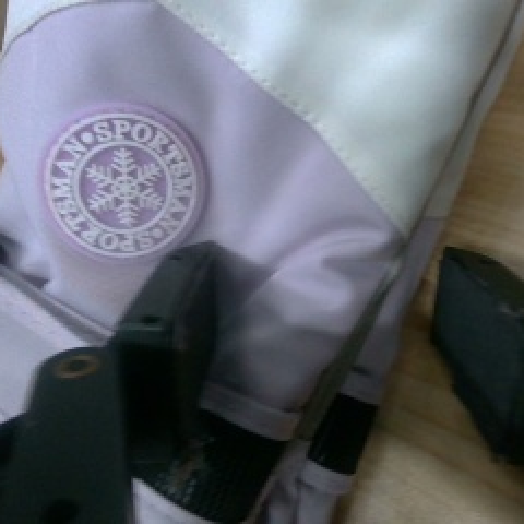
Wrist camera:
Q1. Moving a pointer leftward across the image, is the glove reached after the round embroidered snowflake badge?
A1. No.

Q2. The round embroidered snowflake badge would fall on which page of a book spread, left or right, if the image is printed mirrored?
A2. Right.

